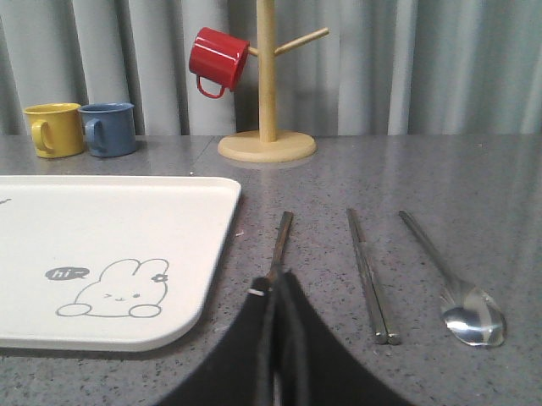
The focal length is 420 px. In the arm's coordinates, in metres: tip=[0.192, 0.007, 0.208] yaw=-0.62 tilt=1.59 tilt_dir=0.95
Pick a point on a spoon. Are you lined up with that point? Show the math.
Spoon: pixel (461, 296)
Going straight down, the gripper lands: below the image
Error right in the image ≈ 0.121 m
Error up in the image ≈ 0.143 m
Image right, in the arm's axes = (cos(yaw), sin(yaw)) = (cos(-0.62), sin(-0.62)) = (0.814, -0.581)
Image up, in the arm's axes = (-sin(yaw), cos(yaw)) = (0.581, 0.814)
Move = error right * image right + error up * image up = 0.121 * (0.814, -0.581) + 0.143 * (0.581, 0.814) = (0.182, 0.046) m
New position = tip + move = (0.192, 0.007) + (0.182, 0.046) = (0.374, 0.053) m
Distance to move = sqrt(0.182^2 + 0.046^2) = 0.188 m
Lined up (within 0.02 m)? 0.188 >= 0.02, so no
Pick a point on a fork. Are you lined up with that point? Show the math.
Fork: pixel (283, 242)
Going straight down, the gripper lands: below the image
Error right in the image ≈ 0.004 m
Error up in the image ≈ 0.211 m
Image right, in the arm's axes = (cos(yaw), sin(yaw)) = (cos(-0.62), sin(-0.62)) = (0.814, -0.581)
Image up, in the arm's axes = (-sin(yaw), cos(yaw)) = (0.581, 0.814)
Move = error right * image right + error up * image up = 0.004 * (0.814, -0.581) + 0.211 * (0.581, 0.814) = (0.126, 0.169) m
New position = tip + move = (0.192, 0.007) + (0.126, 0.169) = (0.318, 0.176) m
Distance to move = sqrt(0.126^2 + 0.169^2) = 0.211 m
Lined up (within 0.02 m)? 0.211 >= 0.02, so no
